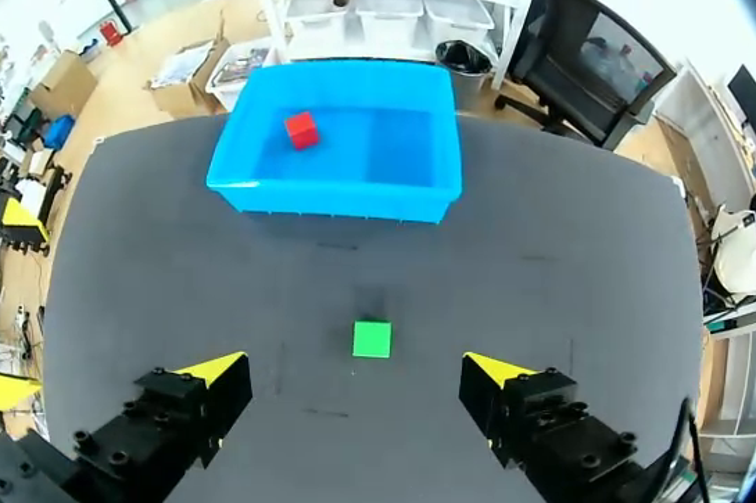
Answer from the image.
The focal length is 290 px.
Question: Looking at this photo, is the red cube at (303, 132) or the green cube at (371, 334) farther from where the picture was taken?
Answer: The red cube

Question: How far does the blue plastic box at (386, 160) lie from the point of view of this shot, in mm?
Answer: 308 mm

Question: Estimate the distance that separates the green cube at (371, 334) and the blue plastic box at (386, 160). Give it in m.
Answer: 0.185 m

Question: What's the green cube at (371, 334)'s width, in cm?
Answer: 2.9 cm

